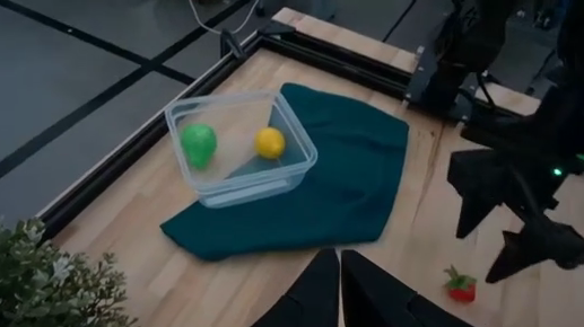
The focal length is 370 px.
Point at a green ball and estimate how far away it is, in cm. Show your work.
Location: (199, 143)
Edge pixels: (198, 124), (198, 170)
Size in the image = 170 - 124 = 46 px
Physical size ~ 6.5 cm
Distance = focal length * physical size / size in the image = 370 * 6.5 / 46 = 52.3 cm
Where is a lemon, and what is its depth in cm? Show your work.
Location: (270, 142)
Edge pixels: (269, 126), (269, 159)
Size in the image = 159 - 126 = 33 px
Physical size ~ 4.8 cm
Distance = focal length * physical size / size in the image = 370 * 4.8 / 33 = 53.8 cm
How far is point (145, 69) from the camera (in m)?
2.17
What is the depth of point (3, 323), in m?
0.22
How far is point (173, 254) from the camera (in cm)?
44.6
